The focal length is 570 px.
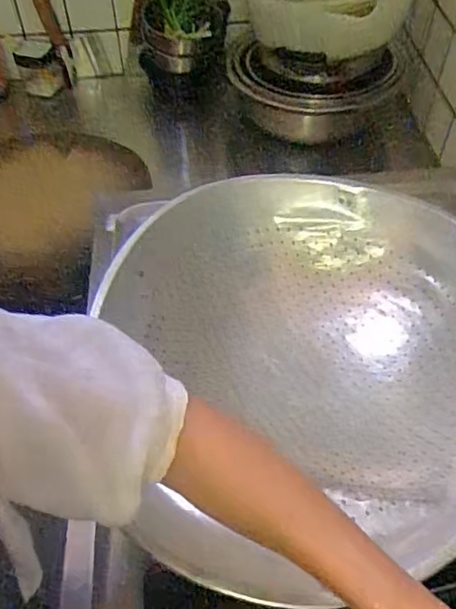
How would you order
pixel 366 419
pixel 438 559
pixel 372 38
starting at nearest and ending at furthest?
pixel 438 559, pixel 366 419, pixel 372 38

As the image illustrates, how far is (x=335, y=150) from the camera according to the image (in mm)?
1151

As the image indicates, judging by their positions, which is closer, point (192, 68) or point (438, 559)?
point (438, 559)

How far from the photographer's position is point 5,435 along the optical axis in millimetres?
280

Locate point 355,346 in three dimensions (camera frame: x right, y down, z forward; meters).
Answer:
(0.170, 0.056, 0.762)

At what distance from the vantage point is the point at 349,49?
1.05 metres

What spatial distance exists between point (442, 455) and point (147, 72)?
1.04m

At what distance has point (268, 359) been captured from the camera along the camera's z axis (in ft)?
2.49

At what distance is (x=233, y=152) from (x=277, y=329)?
584mm

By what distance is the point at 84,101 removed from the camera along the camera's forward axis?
137.6cm

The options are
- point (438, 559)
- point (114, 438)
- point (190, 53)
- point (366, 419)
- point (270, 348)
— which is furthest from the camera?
point (190, 53)

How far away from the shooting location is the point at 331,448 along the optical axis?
639 millimetres

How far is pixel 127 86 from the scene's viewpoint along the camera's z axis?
1324mm

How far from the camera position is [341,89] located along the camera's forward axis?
41.80 inches

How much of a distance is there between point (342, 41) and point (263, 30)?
16.8 cm

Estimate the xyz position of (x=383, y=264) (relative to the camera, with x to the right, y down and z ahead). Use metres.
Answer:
(0.213, -0.055, 0.793)

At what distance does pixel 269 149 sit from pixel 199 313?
22.01 inches

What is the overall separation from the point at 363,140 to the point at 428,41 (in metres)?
0.19

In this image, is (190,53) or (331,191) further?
(190,53)

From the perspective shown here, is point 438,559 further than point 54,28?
No

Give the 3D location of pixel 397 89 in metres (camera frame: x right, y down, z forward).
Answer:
(0.310, -0.392, 1.072)

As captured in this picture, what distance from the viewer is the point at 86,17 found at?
4.194 ft

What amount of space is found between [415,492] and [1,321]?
0.43 metres
